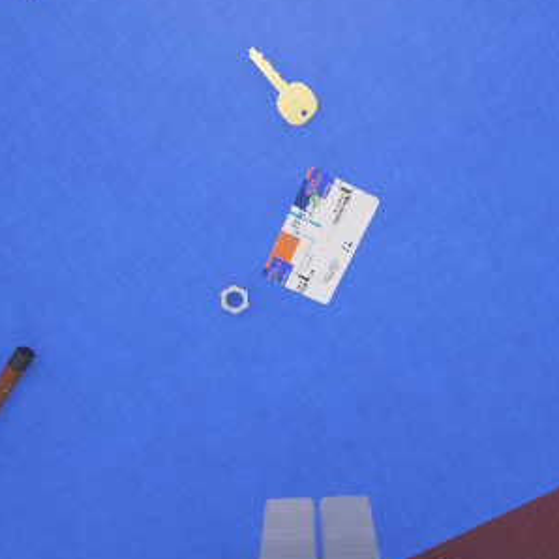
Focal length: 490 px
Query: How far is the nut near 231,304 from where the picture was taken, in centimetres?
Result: 36.2 centimetres
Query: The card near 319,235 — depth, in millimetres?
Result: 348 millimetres
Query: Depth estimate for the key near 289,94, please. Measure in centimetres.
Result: 32.1 centimetres
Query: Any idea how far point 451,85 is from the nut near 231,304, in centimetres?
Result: 21.2 centimetres
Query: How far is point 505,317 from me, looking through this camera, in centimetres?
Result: 35.9 centimetres
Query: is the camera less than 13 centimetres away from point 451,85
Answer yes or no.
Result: No
